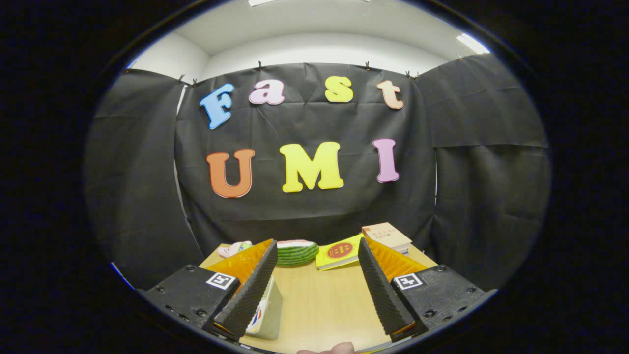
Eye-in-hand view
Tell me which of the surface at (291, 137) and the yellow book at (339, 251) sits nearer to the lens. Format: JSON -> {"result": "yellow book at (339, 251)"}
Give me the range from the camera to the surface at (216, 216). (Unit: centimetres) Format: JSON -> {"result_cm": 82.7}
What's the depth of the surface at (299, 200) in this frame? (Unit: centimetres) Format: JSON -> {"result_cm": 88.3}
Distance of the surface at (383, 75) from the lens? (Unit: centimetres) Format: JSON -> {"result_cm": 91.3}
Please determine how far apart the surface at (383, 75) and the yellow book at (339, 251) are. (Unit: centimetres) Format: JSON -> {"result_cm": 141.7}
